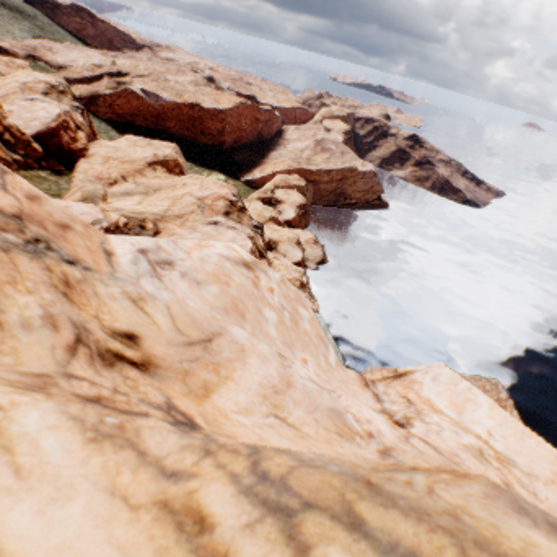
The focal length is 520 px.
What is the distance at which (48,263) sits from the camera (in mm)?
9260

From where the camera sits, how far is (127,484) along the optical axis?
5.72 meters

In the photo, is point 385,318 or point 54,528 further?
point 385,318

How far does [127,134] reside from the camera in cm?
7131

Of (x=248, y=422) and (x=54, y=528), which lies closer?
(x=54, y=528)

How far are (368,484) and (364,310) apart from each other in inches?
2061

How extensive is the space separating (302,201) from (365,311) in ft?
71.4

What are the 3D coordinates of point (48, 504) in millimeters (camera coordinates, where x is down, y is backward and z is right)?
(2062, -5182, -2151)

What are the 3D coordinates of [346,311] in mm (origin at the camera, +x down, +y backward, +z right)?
(3223, -56532, 7220)

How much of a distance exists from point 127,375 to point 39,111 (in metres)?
51.6

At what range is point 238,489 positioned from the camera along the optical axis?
19.1ft

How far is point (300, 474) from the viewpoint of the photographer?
6.12 metres

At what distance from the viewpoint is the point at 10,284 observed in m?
8.25

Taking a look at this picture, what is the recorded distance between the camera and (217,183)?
53.0 m

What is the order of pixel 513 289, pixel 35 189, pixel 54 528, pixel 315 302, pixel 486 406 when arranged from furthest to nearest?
pixel 513 289 → pixel 315 302 → pixel 486 406 → pixel 35 189 → pixel 54 528

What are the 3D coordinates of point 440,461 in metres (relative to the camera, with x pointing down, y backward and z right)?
(3.55, -10.95, 3.22)

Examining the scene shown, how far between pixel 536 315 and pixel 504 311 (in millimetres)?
5180

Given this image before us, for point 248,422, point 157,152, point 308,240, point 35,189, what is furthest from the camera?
point 308,240

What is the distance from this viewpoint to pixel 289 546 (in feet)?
17.1

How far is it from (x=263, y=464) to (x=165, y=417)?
165 cm

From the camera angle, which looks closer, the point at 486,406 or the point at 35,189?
the point at 35,189

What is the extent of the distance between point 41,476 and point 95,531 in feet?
2.64

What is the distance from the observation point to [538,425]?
157 feet
